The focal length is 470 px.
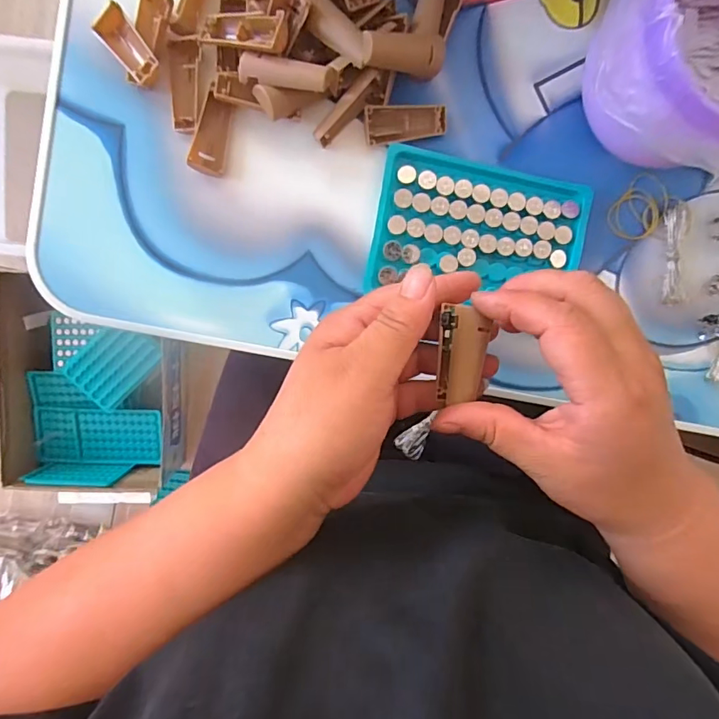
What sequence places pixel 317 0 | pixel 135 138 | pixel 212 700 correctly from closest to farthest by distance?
pixel 212 700, pixel 317 0, pixel 135 138

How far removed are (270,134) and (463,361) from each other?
180mm

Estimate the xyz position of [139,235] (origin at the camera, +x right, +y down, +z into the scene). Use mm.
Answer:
(-133, -75, 287)

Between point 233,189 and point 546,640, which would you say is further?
point 233,189

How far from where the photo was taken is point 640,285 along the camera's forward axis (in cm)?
31.3

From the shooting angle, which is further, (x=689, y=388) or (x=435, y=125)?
(x=689, y=388)

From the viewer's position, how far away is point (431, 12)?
0.28 metres

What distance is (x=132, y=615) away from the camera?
197 millimetres

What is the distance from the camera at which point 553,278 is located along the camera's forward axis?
0.695ft

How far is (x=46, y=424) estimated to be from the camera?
2.423ft

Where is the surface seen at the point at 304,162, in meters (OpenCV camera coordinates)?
(-0.033, -0.120, 0.289)

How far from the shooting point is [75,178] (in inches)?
10.95

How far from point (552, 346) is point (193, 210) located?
221 millimetres

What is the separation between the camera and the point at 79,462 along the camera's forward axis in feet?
2.47

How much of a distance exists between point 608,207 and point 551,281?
13.8 cm

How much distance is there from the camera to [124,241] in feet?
0.94

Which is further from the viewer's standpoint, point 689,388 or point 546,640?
point 689,388

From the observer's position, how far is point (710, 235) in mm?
310

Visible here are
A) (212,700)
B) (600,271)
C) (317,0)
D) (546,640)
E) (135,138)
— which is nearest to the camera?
(212,700)

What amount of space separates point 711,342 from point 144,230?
37.5cm

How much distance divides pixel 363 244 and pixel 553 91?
15.5 centimetres

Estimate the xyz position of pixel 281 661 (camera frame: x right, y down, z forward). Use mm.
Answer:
(-28, 110, 172)

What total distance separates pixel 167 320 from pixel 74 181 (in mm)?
95
